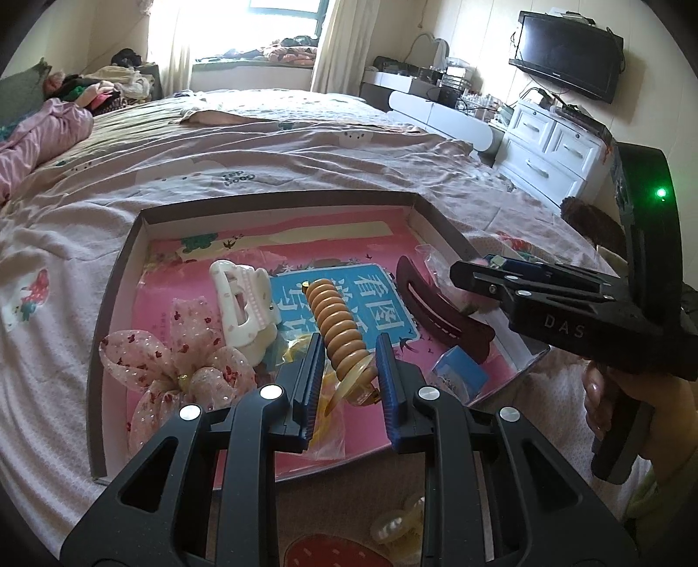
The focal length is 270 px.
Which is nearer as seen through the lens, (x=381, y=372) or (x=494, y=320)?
(x=381, y=372)

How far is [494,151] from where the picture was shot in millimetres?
1228

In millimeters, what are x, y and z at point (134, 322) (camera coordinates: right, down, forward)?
(-155, 32, 148)

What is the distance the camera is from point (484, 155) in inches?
50.20

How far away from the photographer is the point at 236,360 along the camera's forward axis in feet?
0.40

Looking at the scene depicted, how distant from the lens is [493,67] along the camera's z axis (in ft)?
4.27

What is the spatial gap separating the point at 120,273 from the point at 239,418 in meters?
0.17

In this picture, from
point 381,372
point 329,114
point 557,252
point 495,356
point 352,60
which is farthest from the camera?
point 352,60

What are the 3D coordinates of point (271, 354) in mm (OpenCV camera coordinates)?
(-48, 48, 159)

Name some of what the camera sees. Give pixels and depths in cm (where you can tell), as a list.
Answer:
- small blue packet (458, 375): 13.1 cm
- bed (284, 144): 44.3 cm
- ribbed amber hair clip (338, 325): 11.9 cm
- sheer spotted pink bow (175, 362): 11.6 cm
- shallow box (111, 284)
- dark maroon barrette (441, 319): 19.1 cm

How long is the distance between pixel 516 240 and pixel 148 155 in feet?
2.04

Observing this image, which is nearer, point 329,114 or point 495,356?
point 495,356

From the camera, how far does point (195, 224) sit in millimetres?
222

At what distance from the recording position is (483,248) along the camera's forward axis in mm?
281

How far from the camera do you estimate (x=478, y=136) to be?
1251mm

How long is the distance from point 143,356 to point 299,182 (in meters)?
0.29

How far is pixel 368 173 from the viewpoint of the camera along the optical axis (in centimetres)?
40.7

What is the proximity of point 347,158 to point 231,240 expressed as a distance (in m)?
0.27
